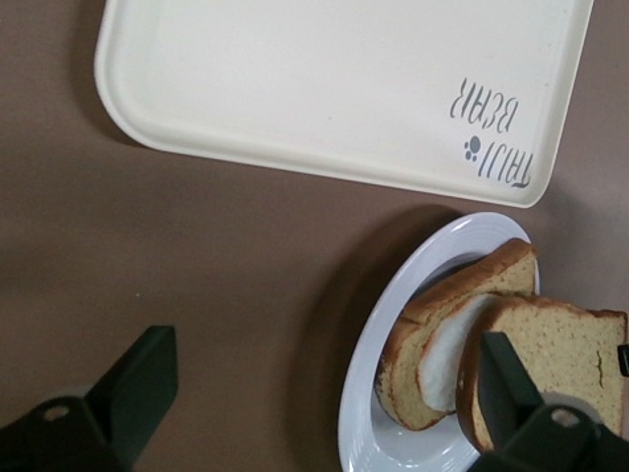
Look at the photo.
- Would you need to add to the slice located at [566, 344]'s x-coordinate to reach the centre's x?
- No
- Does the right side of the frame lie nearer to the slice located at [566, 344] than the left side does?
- Yes
